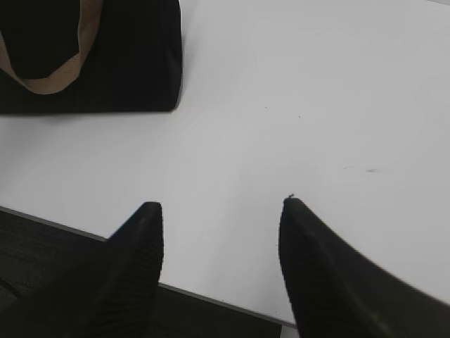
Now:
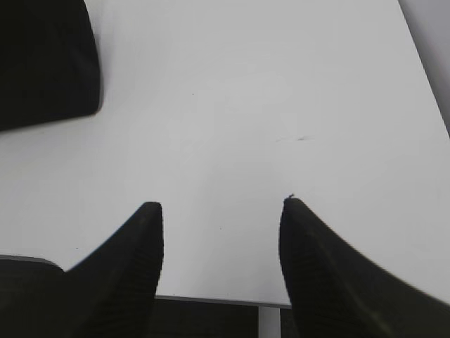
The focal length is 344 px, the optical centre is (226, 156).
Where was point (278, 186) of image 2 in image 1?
[340, 212]
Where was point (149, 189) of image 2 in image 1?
[212, 191]
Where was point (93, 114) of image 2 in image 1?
[171, 111]
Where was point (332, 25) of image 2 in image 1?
[418, 59]
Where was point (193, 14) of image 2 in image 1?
[277, 30]
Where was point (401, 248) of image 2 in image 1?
out of view
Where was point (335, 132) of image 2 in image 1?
[408, 168]
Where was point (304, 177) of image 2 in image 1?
[368, 208]
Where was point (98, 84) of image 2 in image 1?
[180, 84]
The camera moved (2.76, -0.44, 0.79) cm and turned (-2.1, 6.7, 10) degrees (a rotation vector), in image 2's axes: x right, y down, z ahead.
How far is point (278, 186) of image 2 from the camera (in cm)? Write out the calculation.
In image 1: (340, 212)
Lens distortion: small
Without the rotation = (340, 212) rotated by (2.1, -6.7, -10) degrees = (303, 181)
Disparity in x = 303 - 278 = 25 px
Pixels from centre = 303 - 226 = 77 px
Depth = (focal length * move right - pixels from centre * move ahead) / disparity = (344 * 2.76 - 77 * 0.79) / 25 = (949.44 - 60.83) / 25 = 888.61 / 25 = 35.5 cm
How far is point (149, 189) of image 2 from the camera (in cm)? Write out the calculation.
In image 1: (212, 191)
Lens distortion: small
Without the rotation = (212, 191) rotated by (2.1, -6.7, -10) degrees = (177, 184)
Disparity in x = 177 - 149 = 28 px
Pixels from centre = 177 - 226 = -49 px
Depth = (focal length * move right - pixels from centre * move ahead) / disparity = (344 * 2.76 - (-49) * 0.79) / 28 = (949.44 - (-38.71)) / 28 = 988.15 / 28 = 35.3 cm
